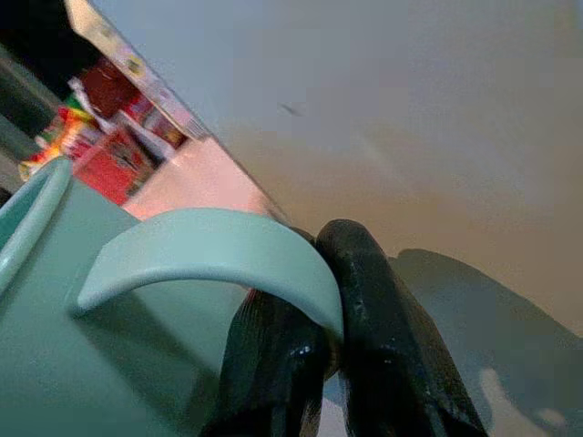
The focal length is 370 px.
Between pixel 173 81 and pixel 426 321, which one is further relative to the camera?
pixel 173 81

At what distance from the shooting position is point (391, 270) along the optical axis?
7.0 centimetres

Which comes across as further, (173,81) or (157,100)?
(157,100)

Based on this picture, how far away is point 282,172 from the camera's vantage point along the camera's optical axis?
12.8 centimetres

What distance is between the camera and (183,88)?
0.113 metres

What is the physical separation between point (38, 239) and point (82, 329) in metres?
0.019

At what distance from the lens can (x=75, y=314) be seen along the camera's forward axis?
2.61 inches

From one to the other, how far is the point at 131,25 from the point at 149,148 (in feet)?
1.665

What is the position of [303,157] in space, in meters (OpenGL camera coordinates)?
(0.004, 0.019, -0.124)

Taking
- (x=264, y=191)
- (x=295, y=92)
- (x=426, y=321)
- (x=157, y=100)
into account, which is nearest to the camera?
(x=426, y=321)

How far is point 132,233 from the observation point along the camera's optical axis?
6.8 centimetres

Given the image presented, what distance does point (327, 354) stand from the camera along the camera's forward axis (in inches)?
2.46

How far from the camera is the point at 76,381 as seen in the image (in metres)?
0.065

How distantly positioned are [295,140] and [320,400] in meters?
0.080

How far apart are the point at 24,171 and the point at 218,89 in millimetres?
685

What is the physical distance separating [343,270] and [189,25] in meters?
0.082

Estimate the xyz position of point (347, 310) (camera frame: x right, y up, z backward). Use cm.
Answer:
(1.0, -1.7, -6.3)

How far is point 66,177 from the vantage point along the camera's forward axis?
0.273 feet

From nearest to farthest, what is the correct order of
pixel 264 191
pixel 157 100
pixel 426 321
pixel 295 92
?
pixel 426 321
pixel 295 92
pixel 264 191
pixel 157 100

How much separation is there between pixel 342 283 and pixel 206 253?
26 millimetres

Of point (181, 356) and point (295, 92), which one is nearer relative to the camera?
point (181, 356)

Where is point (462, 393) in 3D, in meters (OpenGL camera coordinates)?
(0.028, -0.029, -0.059)

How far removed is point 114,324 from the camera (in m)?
0.072
